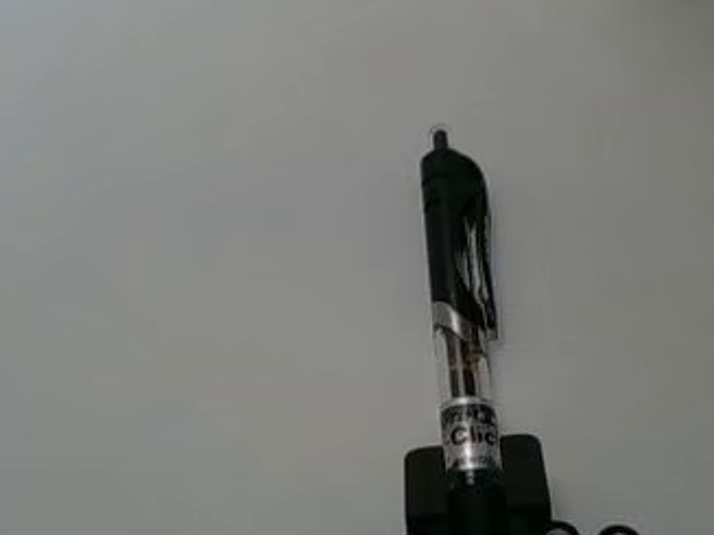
**The pen at (459, 298) from the spot at (695, 12), distance?
[A] 30.0 centimeters
[B] 11.1 centimeters
[C] 18.3 centimeters
[D] 6.8 centimeters**
[B]

**Hey, which is nearer the camera, the pen at (459, 298) or the spot at (695, 12)?
[A] the spot at (695, 12)
[B] the pen at (459, 298)**
[B]

**Distance, the spot at (566, 302) to the spot at (640, 99)?
[A] 4.2 centimeters
[B] 2.0 centimeters
[C] 6.1 centimeters
[D] 2.9 centimeters**
[C]

**What depth does the camera see the spot at (127, 394) at?
[A] 20.7 centimeters
[B] 13.6 centimeters**
[A]

**Distance between the spot at (367, 326) and the spot at (127, 394) please
[A] 12.5 centimeters
[B] 5.7 centimeters**
[B]

**Camera-to-spot at (84, 271) range?
[A] 12.2 centimeters
[B] 22.4 centimeters**
[B]

**Say the depth of the spot at (112, 405).
[A] 79.0 centimeters
[B] 40.4 centimeters
[C] 20.7 centimeters**
[C]

**distance from the spot at (112, 405) to the spot at (84, 271)?
[A] 3.7 centimeters
[B] 7.8 centimeters**
[A]

